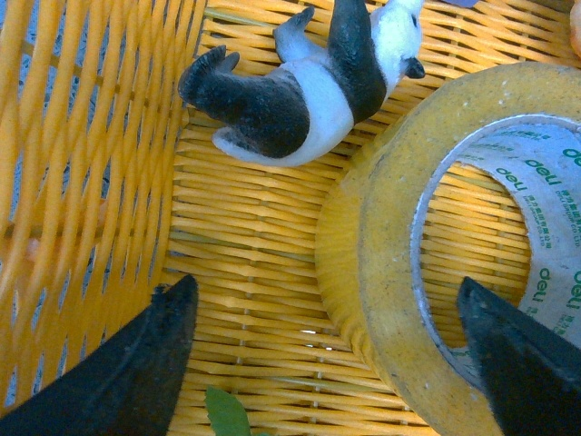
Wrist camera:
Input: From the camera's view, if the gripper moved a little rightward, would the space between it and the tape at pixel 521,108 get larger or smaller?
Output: Smaller
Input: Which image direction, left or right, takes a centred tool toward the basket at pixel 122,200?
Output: Left
